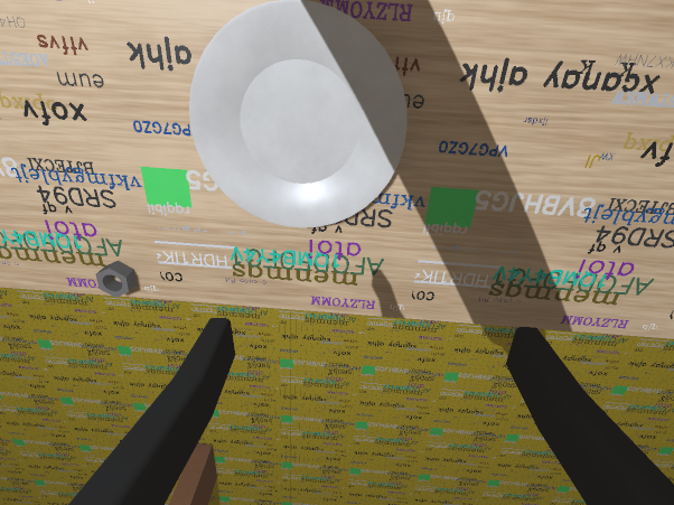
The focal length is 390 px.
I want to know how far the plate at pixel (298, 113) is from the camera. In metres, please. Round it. Roughly 0.33 metres from the viewpoint.
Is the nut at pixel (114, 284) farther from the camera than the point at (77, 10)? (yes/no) yes
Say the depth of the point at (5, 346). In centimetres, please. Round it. 155 centimetres, roughly.
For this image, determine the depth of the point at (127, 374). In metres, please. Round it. It's roughly 1.59 metres from the lens.
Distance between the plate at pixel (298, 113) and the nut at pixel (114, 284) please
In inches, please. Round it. I'd say 11 inches.
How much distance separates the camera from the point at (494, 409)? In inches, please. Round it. I'd estimate 62 inches.
